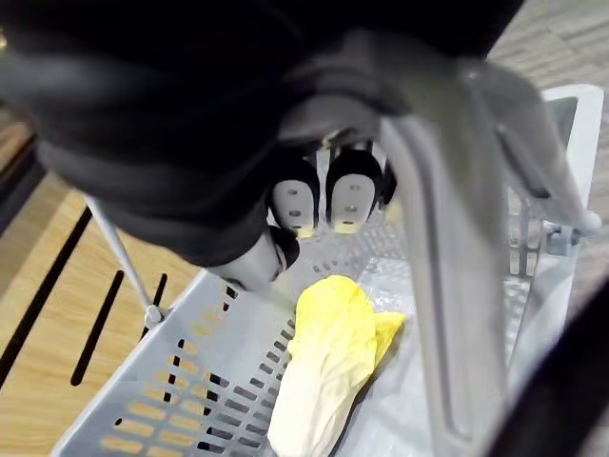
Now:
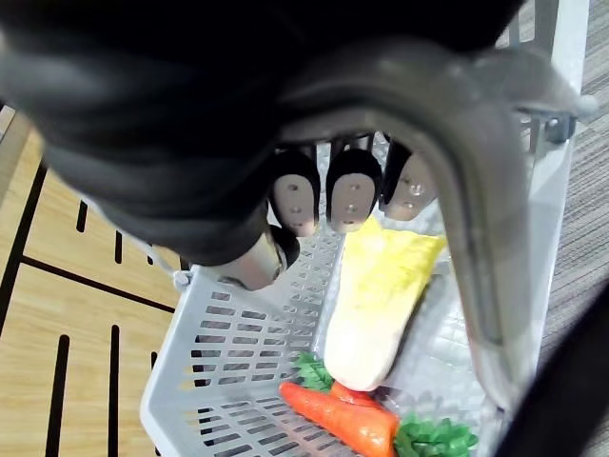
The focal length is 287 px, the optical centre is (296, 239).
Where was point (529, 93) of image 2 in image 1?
moved
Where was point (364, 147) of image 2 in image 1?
on the gripper
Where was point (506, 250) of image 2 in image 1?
moved
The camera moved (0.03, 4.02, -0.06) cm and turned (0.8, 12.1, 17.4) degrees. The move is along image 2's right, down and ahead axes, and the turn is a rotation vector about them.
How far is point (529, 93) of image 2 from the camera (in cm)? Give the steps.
In image 1: it moved, so can't triangulate
Estimated depth ≈ 6.5 cm
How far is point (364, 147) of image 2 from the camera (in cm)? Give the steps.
In image 1: it moves with the camera, so can't triangulate
Estimated depth ≈ 9.4 cm
